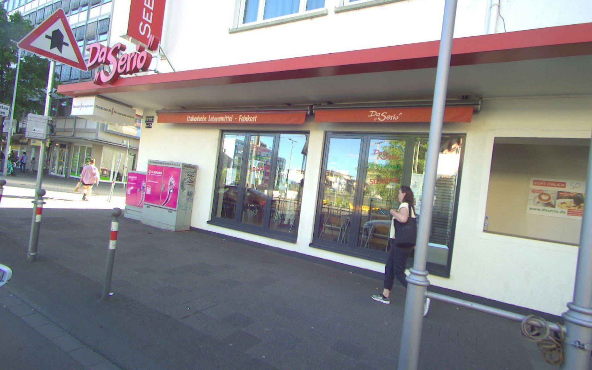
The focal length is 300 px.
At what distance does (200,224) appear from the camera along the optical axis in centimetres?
809

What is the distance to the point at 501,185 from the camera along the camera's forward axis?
6571mm

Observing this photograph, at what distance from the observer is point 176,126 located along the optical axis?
8.76 metres

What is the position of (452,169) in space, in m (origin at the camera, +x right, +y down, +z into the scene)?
(2.76, -0.41, 5.42)

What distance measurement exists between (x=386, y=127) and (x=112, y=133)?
25.5 metres

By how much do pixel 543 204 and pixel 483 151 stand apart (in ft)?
7.94

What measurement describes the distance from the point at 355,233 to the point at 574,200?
4.31 meters

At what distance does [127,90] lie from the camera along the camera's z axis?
24.6 ft

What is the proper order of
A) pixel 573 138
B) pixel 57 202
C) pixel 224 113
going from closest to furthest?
1. pixel 573 138
2. pixel 224 113
3. pixel 57 202

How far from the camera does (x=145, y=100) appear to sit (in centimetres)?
836

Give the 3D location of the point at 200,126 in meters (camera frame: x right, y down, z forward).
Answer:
(-2.64, -1.74, 8.28)

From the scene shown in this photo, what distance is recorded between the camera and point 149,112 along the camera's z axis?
9.37 metres

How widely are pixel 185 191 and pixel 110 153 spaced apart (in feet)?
84.9

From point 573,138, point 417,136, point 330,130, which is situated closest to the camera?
point 573,138

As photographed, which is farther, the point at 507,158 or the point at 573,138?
the point at 507,158

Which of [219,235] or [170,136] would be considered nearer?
[219,235]

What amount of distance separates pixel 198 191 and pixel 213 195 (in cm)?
52

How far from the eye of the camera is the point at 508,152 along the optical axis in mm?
6541

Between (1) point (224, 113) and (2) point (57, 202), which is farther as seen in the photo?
(2) point (57, 202)

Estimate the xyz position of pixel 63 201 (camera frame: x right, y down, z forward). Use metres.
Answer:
(-8.85, 0.31, 11.54)

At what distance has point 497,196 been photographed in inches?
260

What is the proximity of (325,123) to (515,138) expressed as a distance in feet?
10.7

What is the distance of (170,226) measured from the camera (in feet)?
25.8
